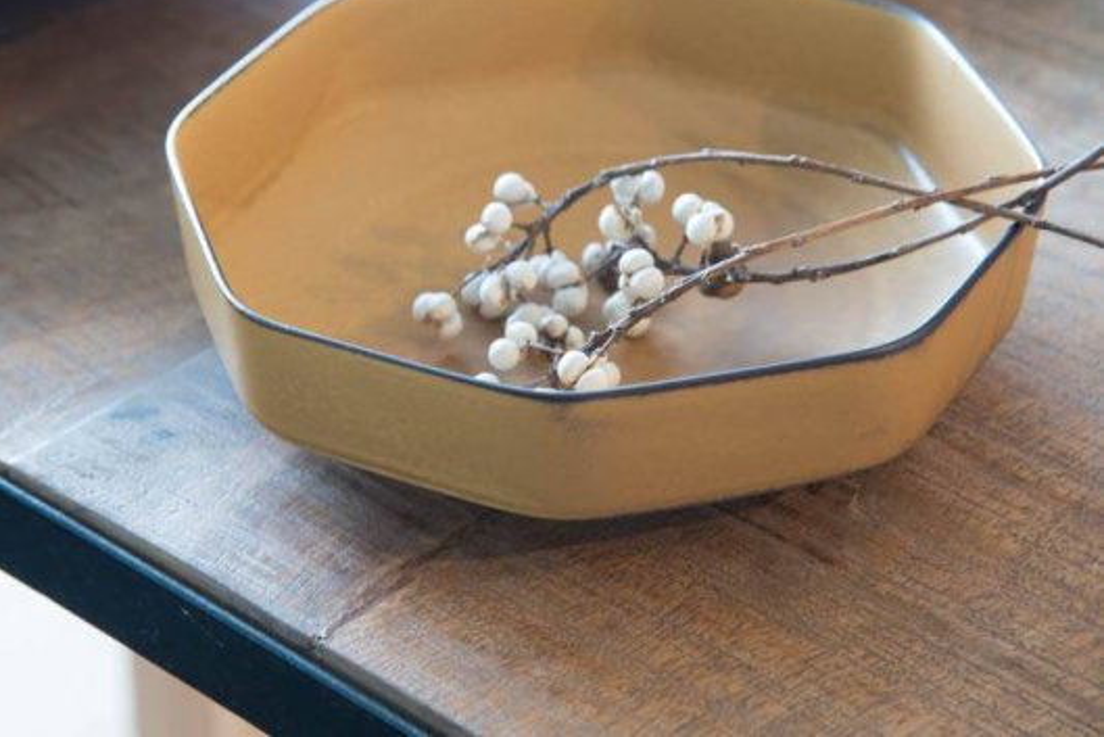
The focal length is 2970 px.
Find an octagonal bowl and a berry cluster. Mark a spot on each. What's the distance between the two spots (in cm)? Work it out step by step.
Octagonal bowl: at (556, 109), depth ≈ 83.8 cm
Berry cluster: at (566, 280), depth ≈ 74.1 cm
Gap across the image ≈ 4.9 cm
Depth gap = 83.8 - 74.1 = 9.7 cm
Straight-line distance = sqrt(gap across the image^2 + depth gap^2) = sqrt(4.9^2 + 9.7^2) = 10.9 cm
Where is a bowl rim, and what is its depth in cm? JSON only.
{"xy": [641, 385], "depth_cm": 64.6}
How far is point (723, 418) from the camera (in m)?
0.66
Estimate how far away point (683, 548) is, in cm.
69.0
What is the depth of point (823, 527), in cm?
69.6
